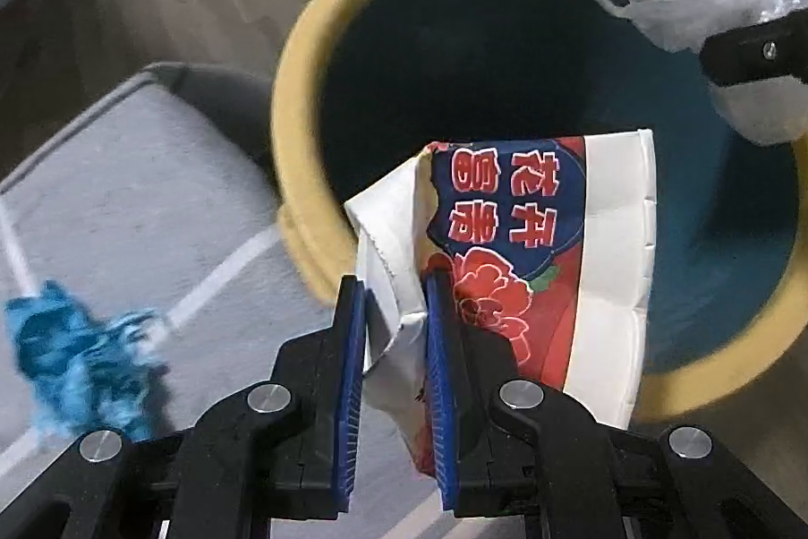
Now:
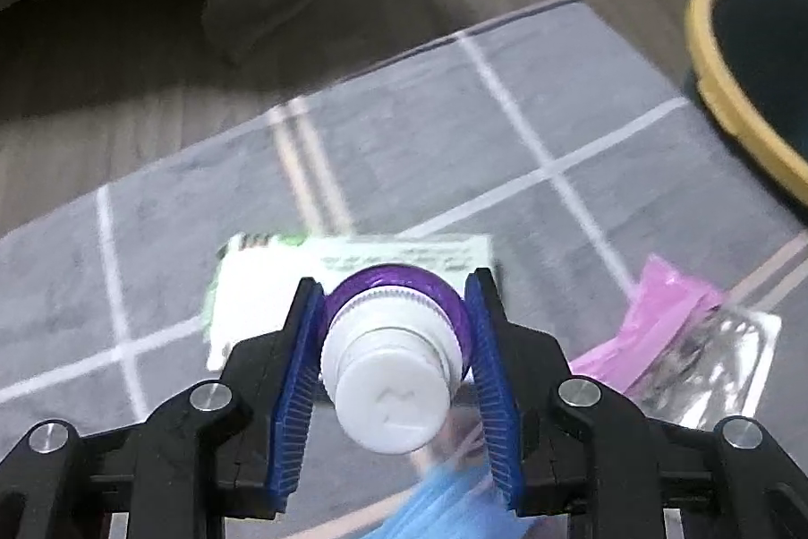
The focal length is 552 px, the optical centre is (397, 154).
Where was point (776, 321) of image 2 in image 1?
out of view
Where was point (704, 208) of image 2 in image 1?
hidden
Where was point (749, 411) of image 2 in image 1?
out of view
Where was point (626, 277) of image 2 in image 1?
out of view
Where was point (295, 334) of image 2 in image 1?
on the gripper
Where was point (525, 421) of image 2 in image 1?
on the gripper
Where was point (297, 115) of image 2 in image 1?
out of view
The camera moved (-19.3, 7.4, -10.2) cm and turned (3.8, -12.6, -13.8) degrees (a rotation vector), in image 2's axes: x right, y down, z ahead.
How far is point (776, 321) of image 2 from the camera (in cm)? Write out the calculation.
In image 1: out of view, so can't triangulate
Estimated depth ~ 22.9 cm
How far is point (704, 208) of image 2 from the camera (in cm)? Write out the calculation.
In image 1: hidden, so can't triangulate
Estimated depth ~ 27.7 cm
